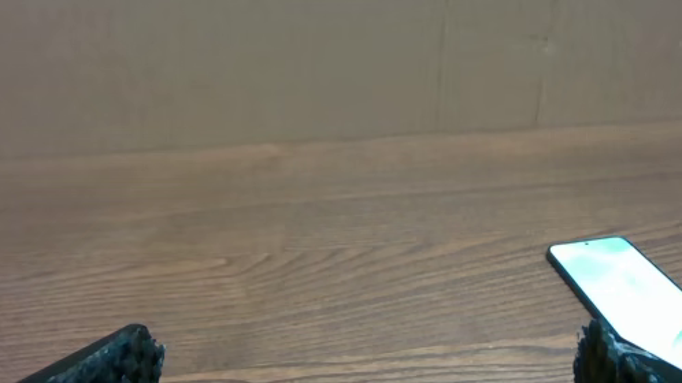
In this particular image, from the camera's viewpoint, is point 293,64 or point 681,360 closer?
point 681,360

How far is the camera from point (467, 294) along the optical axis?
0.342m

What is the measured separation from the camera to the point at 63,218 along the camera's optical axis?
48.0 centimetres

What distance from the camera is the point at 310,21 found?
1.809 ft

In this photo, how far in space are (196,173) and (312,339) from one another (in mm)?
314

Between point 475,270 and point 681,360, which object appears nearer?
point 681,360

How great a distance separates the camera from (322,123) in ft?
2.012

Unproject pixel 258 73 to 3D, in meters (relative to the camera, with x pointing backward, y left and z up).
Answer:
(-0.579, 0.105, 0.152)

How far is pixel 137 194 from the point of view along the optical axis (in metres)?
0.515

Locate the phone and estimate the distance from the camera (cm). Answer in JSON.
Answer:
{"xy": [659, 315], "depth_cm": 29.8}

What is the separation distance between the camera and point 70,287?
0.382 metres

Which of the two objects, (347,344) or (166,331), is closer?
(347,344)

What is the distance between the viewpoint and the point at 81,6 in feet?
1.758

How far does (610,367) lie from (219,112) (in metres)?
0.577

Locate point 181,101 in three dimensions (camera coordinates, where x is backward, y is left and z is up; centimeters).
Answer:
(-59.2, 20.5, 11.6)

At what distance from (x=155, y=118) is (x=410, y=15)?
0.356m

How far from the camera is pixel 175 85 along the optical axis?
1.911 feet

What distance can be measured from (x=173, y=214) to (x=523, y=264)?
34.8 centimetres
